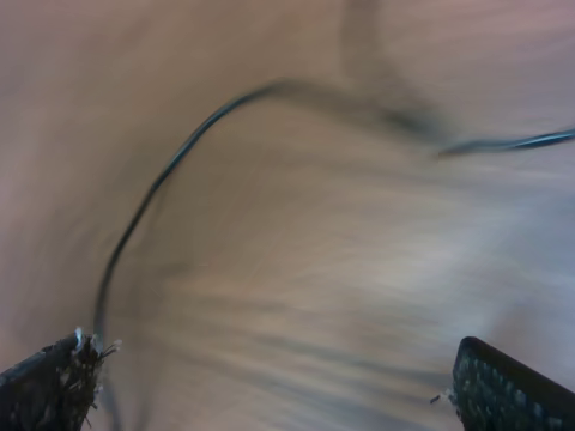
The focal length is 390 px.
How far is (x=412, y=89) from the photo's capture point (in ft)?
0.735

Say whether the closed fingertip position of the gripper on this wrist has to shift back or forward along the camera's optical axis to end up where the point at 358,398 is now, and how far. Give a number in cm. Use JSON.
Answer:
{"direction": "forward", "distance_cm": 10.1}

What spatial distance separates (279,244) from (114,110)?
0.750 feet

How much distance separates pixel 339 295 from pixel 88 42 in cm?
39.3

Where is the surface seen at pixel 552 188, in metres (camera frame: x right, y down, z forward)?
(0.122, -0.012, 0.179)

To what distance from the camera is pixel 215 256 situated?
0.261 meters

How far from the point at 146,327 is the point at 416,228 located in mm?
195

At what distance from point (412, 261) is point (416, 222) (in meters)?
0.021

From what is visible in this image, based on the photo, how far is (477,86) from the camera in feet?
0.679

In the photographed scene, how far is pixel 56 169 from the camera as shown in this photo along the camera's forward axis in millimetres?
381

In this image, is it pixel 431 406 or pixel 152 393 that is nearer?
pixel 431 406

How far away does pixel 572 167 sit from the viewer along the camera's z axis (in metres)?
0.178

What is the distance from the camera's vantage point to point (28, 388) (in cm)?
6.7

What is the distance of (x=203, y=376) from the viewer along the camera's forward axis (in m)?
0.242

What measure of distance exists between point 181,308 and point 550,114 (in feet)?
0.790

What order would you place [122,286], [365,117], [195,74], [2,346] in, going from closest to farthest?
[365,117] < [122,286] < [195,74] < [2,346]

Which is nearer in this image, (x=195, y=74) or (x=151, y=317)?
(x=151, y=317)

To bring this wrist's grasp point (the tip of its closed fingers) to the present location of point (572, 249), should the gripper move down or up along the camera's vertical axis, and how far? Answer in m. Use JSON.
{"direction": "up", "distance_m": 0.020}

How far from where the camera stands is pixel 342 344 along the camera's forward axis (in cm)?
20.7

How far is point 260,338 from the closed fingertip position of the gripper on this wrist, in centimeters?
14.2

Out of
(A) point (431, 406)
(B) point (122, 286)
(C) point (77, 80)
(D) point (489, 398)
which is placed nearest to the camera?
(D) point (489, 398)

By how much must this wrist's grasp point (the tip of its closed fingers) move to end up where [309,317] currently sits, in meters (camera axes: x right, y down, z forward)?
(0.014, 0.023, 0.124)

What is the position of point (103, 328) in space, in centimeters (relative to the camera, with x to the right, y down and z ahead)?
(-14.1, 8.7, 29.4)

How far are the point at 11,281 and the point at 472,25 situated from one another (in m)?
0.436

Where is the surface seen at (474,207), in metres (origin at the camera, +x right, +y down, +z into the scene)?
(0.093, -0.004, 0.193)

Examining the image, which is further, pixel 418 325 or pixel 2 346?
pixel 2 346

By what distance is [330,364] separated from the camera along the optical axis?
8.17 inches
